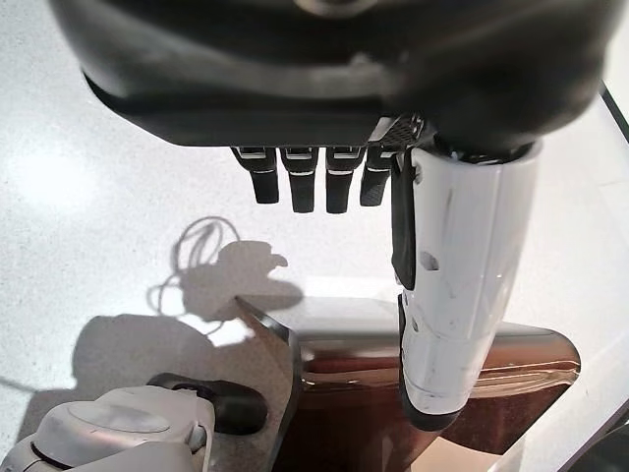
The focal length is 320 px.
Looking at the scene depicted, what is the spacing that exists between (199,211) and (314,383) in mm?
431

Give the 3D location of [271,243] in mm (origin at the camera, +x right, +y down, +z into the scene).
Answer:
(-92, 21, 572)

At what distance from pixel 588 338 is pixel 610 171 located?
2.014ft

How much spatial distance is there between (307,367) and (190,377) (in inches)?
14.62

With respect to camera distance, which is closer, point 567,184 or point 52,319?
point 52,319

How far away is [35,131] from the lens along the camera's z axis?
0.490 m

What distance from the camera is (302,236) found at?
0.595 m

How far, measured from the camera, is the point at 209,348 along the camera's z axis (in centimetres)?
49.0

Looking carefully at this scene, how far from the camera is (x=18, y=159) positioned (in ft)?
1.546

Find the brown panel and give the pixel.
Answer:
(506, 405)

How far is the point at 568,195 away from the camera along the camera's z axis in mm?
942

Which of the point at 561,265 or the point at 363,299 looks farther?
the point at 561,265

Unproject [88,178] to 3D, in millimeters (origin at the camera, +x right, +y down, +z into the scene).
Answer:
(-364, -83, 496)

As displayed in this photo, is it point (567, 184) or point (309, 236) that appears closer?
point (309, 236)

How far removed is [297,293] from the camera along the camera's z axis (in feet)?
1.843

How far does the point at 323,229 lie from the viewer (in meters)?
0.614

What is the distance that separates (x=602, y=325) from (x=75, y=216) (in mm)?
1201

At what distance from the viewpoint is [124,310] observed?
0.465 meters
